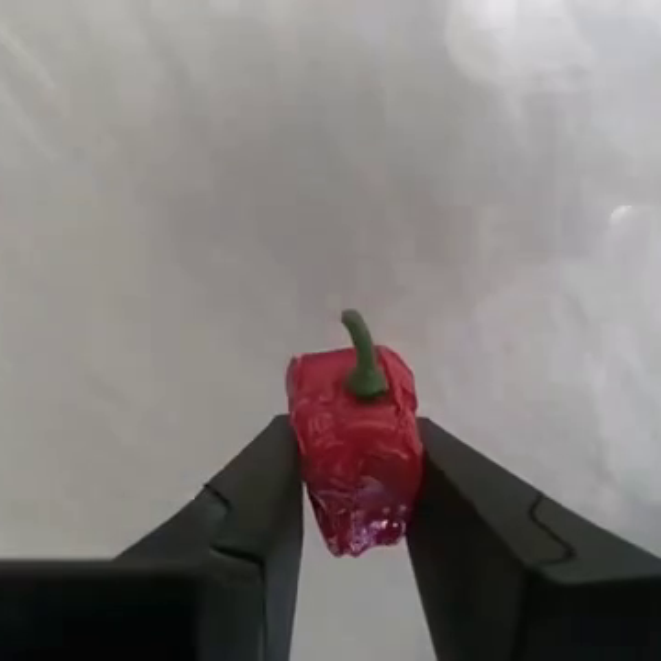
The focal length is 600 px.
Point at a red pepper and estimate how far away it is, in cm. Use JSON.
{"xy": [347, 384], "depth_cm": 9.6}
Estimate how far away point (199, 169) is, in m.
0.122
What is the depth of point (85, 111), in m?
0.117
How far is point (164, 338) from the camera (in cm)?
14.1
